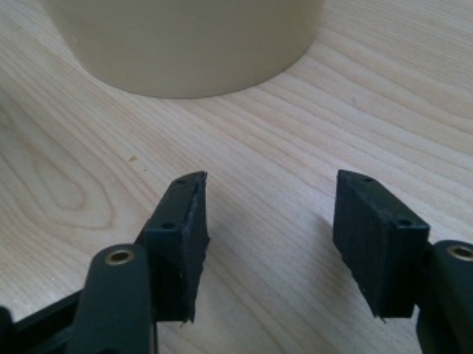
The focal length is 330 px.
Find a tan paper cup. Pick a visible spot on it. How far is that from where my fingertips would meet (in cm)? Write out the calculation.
Where the fingertips would meet: pixel (270, 192), depth: about 11.2 cm
Tan paper cup: pixel (170, 45), depth: about 11.9 cm
Ahead = object depth - fingertip depth = 11.9 - 11.2 = 0.7 cm
Right of the fingertips: about -3.6 cm
Down from the fingertips: about -5.3 cm
Straight-line distance = sqrt(ahead^2 + right^2 + down^2) = sqrt(0.7^2 + (-3.6)^2 + (-5.3)^2) = 6.4 cm
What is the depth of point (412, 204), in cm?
11.6
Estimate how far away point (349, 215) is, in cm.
8.4
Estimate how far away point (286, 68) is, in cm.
15.1
